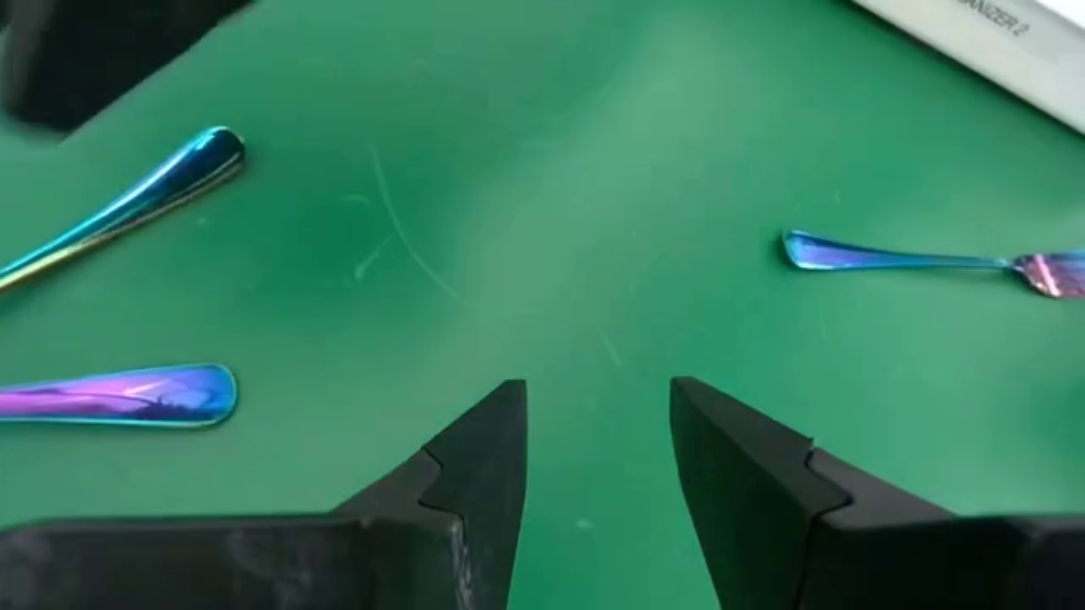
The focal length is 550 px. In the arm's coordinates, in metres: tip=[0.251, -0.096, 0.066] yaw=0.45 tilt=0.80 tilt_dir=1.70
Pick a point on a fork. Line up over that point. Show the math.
Fork: pixel (933, 265)
Where the gripper would land: (507, 459)
Gap right in the image ≈ 0.206 m
Gap up in the image ≈ 0.097 m
Image right, in the arm's axes = (cos(yaw), sin(yaw)) = (cos(0.45), sin(0.45)) = (0.900, 0.435)
Image up, in the arm's axes = (-sin(yaw), cos(yaw)) = (-0.435, 0.900)
Move = gap right × image right + gap up × image up = 0.206 × (0.900, 0.435) + 0.097 × (-0.435, 0.900) = (0.143, 0.177) m
Goal = tip + move = (0.251, -0.096) + (0.143, 0.177) = (0.394, 0.081) m
Length of the move = √(0.143² + 0.177²) = 0.228 m
Lined up already (within 0.02 m)? 0.228 ≥ 0.02, so no
